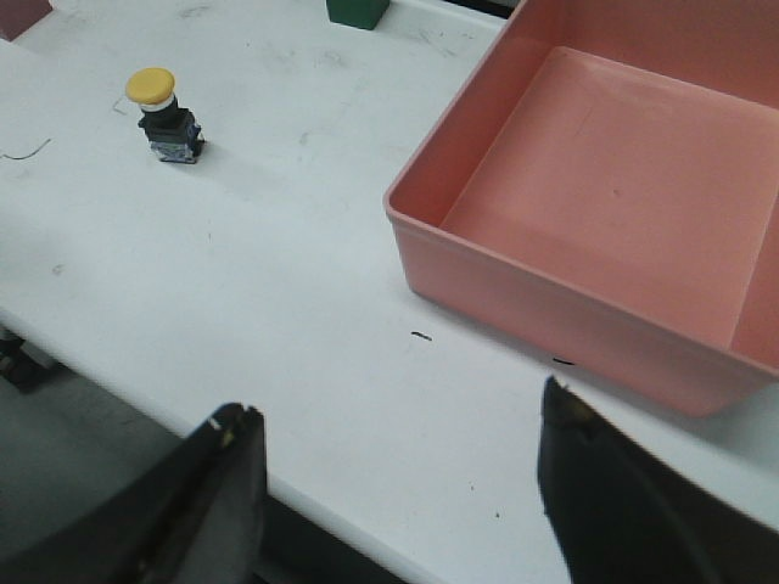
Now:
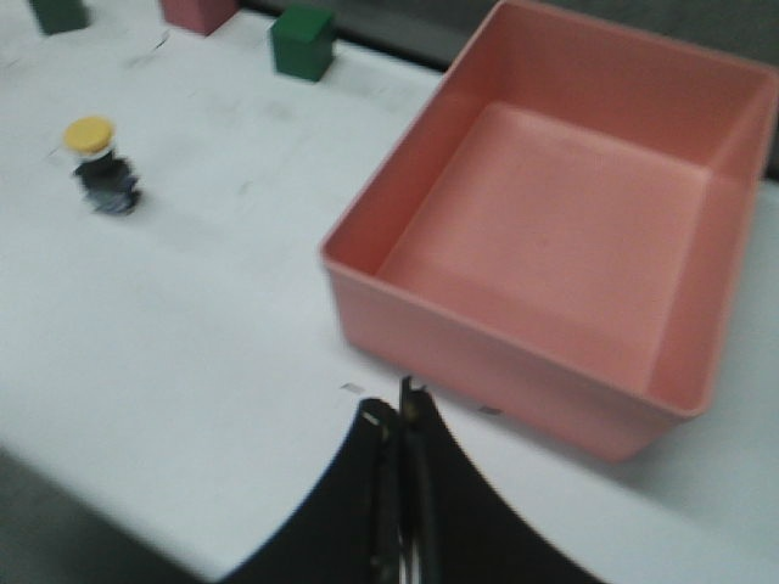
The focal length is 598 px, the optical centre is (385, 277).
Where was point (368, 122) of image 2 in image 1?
[428, 68]
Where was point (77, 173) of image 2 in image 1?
[141, 124]
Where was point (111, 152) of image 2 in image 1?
[172, 104]
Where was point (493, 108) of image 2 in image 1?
[559, 52]
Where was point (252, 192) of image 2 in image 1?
[312, 143]
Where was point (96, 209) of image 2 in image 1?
[163, 159]
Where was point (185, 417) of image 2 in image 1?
[255, 365]
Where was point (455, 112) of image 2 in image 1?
[524, 54]
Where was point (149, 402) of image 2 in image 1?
[219, 349]
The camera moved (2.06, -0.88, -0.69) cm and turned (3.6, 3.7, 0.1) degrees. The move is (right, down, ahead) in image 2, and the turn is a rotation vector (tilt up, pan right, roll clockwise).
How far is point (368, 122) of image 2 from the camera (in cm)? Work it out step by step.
Match in image 1: (428, 68)
Lens distortion: small
Without the rotation = (428, 68) rotated by (-3.6, -3.7, -0.1) degrees = (389, 110)
Shift in x = 389 - 368 = 21 px
Pixels from centre = 389 - 385 = 4 px
Depth = (focal length * move right - pixels from centre * move ahead) / shift = (598 * 2.06 - 4 * (-0.69)) / 21 = (1231.88 - (-2.76)) / 21 = 1234.64 / 21 = 58.8 cm
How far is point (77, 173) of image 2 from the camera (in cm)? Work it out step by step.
Match in image 1: (141, 124)
Lens distortion: small
Without the rotation = (141, 124) rotated by (-3.6, -3.7, -0.1) degrees = (98, 160)
Shift in x = 98 - 77 = 21 px
Pixels from centre = 98 - 385 = -287 px
Depth = (focal length * move right - pixels from centre * move ahead) / shift = (598 * 2.06 - (-287) * (-0.69)) / 21 = (1231.88 - 198.03) / 21 = 1033.85 / 21 = 49.2 cm
